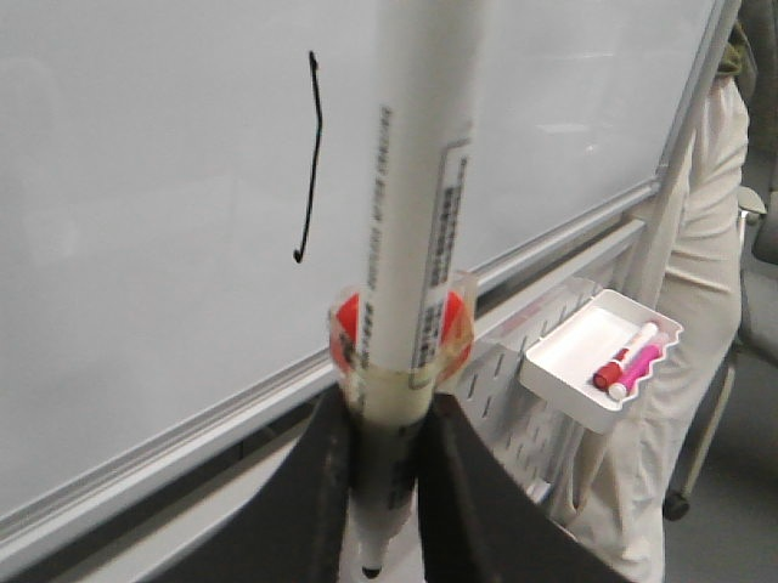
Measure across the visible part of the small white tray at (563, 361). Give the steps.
Physical size ≈ 8.7 cm
Opposite edges: (561, 325), (641, 384)
Apparent size = √((641 - 561)² + (384 - 325)²) = 99 px
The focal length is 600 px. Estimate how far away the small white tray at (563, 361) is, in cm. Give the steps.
Distance from the camera = focal length · physical size / apparent size = 600 · 8.7 / 99 = 52.7 cm
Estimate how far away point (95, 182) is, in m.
0.151
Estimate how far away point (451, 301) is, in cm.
13.0
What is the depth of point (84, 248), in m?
0.155
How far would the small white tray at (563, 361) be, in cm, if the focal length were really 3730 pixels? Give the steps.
Distance from the camera = focal length · physical size / apparent size = 3730 · 8.7 / 99 = 327.8 cm
